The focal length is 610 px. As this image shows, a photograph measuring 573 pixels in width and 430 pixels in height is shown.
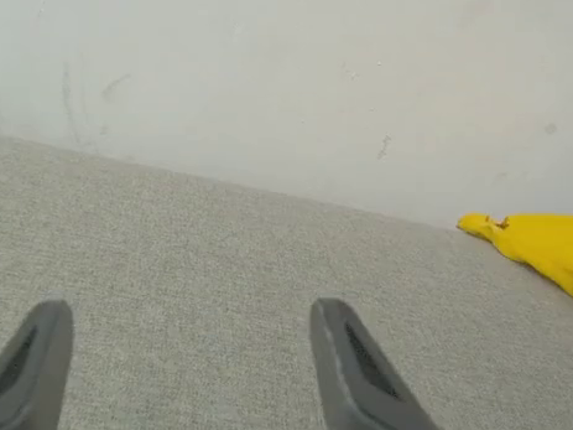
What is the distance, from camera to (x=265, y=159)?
531 millimetres

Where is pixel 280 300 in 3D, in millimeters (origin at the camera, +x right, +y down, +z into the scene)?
(-4, 38, 271)

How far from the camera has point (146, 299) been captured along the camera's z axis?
24.7 centimetres

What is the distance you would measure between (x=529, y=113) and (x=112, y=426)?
441mm

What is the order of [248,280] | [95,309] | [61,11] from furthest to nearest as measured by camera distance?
[61,11]
[248,280]
[95,309]

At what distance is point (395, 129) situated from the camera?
1.714ft

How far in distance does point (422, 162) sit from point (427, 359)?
30.2 cm

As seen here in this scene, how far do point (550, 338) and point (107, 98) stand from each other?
14.37 inches

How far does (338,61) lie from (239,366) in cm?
32.0

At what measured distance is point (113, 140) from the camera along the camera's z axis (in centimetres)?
51.4

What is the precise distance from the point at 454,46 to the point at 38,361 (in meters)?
0.459

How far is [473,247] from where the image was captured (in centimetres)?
39.4

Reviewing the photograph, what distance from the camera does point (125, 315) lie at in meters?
0.235

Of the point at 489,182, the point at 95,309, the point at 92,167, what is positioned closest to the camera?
the point at 95,309

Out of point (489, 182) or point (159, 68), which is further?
point (489, 182)

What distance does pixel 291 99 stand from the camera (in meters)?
0.504

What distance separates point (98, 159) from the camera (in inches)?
14.36

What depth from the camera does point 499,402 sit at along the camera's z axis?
0.828ft

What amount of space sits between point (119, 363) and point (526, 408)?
0.530 feet

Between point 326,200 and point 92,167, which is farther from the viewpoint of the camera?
point 326,200

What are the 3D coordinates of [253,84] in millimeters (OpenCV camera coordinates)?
(-29, -103, 495)

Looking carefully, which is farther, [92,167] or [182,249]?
[92,167]

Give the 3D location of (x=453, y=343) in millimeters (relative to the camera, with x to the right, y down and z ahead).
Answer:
(72, 58, 281)
